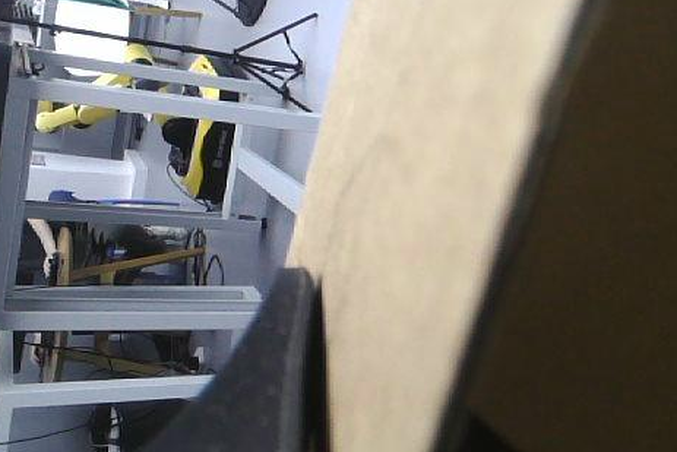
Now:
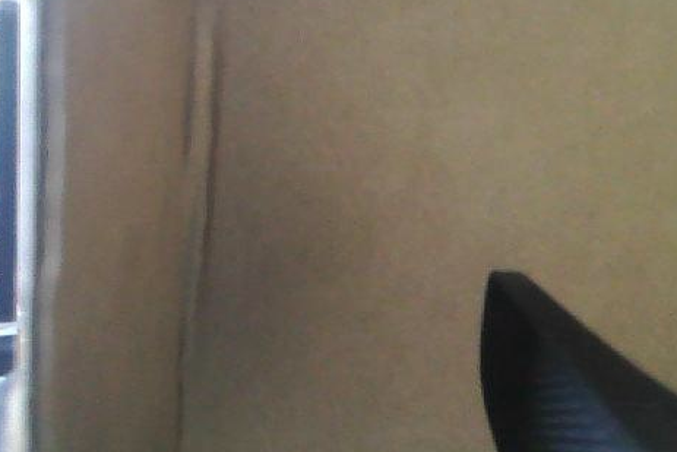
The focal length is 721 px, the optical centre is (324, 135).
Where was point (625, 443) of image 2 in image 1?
on the gripper
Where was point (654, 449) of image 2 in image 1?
on the gripper
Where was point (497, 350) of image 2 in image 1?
on the gripper
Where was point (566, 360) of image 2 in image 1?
on the gripper
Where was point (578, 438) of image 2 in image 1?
on the gripper
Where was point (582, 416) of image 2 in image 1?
on the gripper
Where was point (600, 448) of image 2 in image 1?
on the gripper
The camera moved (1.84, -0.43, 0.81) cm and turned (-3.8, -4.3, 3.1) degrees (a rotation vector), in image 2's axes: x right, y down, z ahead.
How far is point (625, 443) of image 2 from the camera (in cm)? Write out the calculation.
Same point in image 1: it moves with the camera, so can't triangulate
Estimated depth ≈ 7.1 cm
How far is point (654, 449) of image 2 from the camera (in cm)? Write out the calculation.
Same point in image 1: it moves with the camera, so can't triangulate
Estimated depth ≈ 7.0 cm
